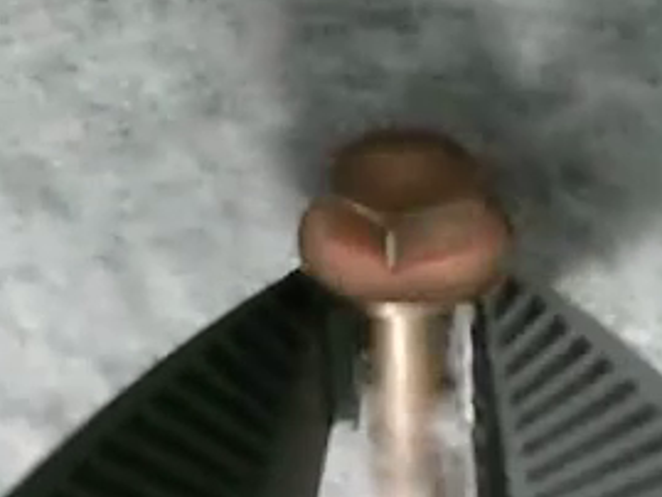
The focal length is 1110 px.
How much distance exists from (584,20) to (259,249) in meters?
0.043

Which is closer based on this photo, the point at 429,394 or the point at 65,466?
the point at 65,466

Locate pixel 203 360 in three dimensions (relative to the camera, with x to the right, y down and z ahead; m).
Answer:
(-0.012, 0.011, 0.111)

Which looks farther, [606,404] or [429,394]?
[429,394]

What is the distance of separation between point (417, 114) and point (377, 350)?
0.025 metres

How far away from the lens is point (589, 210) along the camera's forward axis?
112mm

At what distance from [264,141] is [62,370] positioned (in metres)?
0.041

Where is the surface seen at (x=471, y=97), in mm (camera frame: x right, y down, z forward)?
(14, -15, 107)

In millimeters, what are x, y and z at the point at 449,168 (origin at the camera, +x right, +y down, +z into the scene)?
(12, -8, 108)

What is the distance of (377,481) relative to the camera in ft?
0.426

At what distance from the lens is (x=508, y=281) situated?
115mm

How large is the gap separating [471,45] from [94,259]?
0.160ft

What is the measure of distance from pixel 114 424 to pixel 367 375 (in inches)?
1.23

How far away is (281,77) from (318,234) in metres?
0.016

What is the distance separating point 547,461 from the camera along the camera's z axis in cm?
9.3

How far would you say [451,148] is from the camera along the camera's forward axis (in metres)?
0.109

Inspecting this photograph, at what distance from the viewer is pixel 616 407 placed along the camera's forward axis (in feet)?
0.321

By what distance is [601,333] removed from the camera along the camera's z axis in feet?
0.350

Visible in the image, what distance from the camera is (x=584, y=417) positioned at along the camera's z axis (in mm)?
98

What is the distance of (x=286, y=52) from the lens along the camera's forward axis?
10.7cm
